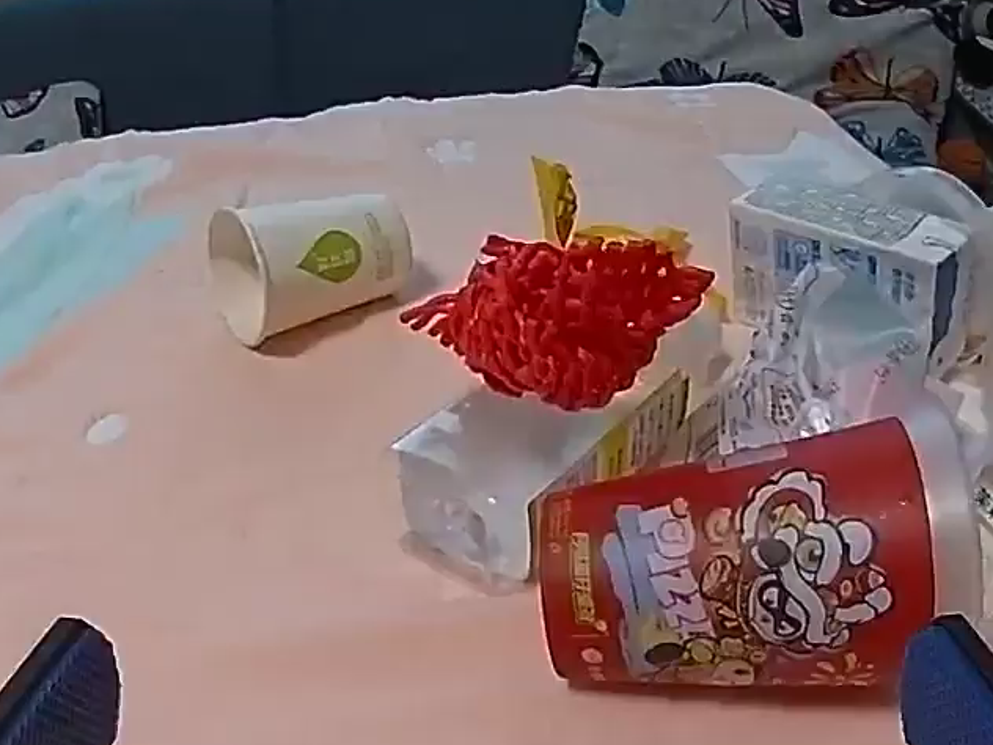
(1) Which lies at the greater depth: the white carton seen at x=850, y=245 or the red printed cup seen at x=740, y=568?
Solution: The white carton
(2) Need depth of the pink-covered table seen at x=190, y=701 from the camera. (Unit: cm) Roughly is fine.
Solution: ~27 centimetres
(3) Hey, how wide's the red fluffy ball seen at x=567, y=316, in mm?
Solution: ~65 millimetres
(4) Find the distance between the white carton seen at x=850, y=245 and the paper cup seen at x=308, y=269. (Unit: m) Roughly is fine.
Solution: ~0.24 metres
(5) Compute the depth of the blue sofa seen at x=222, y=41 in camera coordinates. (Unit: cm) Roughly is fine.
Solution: ~142 centimetres
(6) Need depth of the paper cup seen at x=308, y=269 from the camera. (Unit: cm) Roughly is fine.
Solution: ~43 centimetres
